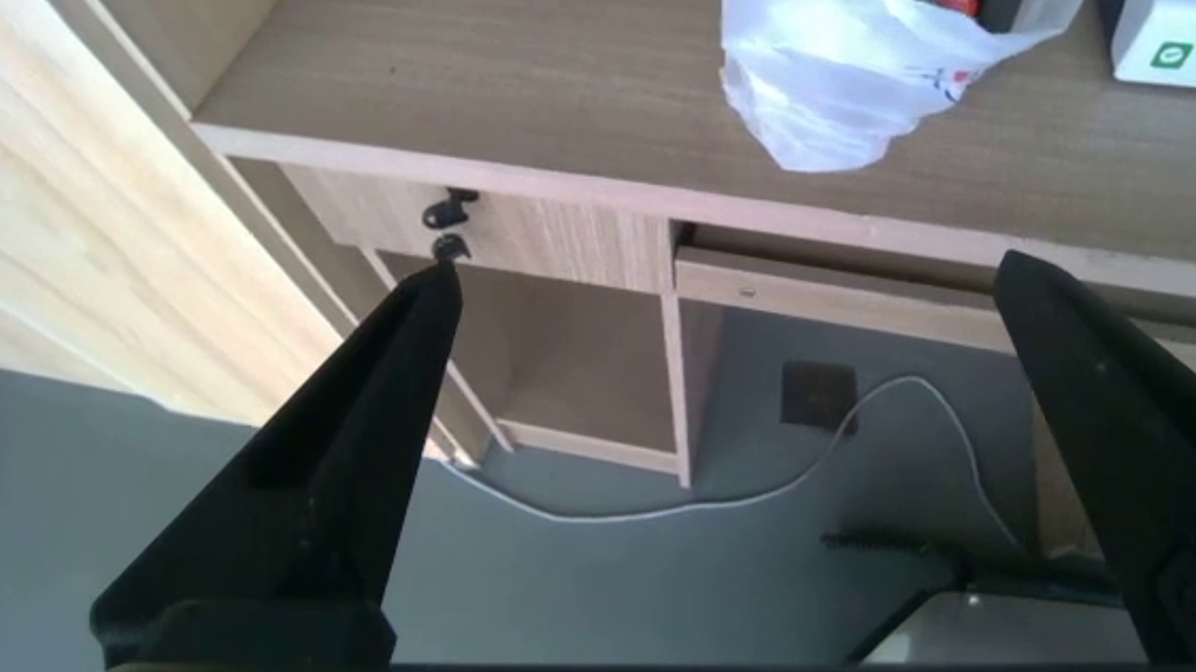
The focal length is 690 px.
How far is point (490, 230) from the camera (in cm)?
52.3
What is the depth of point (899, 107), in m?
0.386
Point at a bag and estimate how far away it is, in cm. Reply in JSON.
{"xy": [856, 60], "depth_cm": 35.2}
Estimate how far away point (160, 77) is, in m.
0.438
